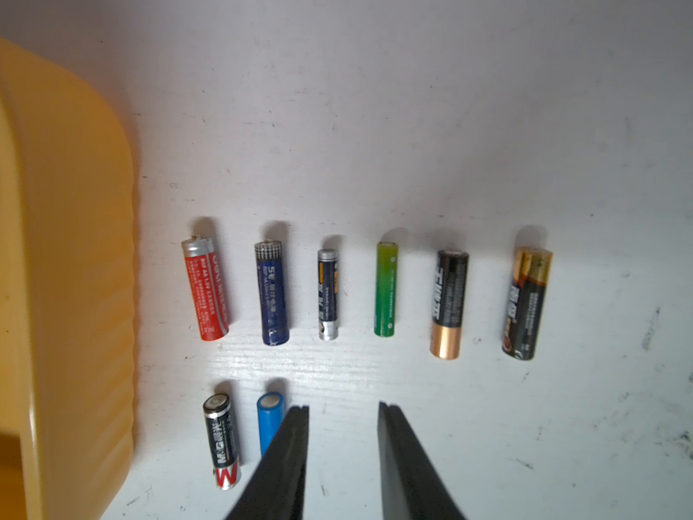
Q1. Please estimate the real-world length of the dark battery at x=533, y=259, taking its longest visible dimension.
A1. approximately 0.049 m

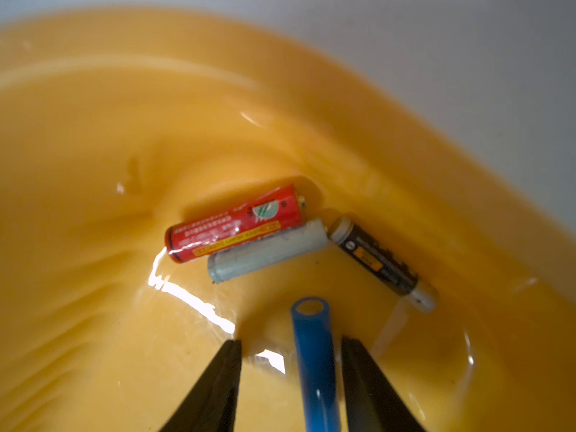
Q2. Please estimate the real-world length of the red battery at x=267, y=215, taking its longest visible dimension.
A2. approximately 0.047 m

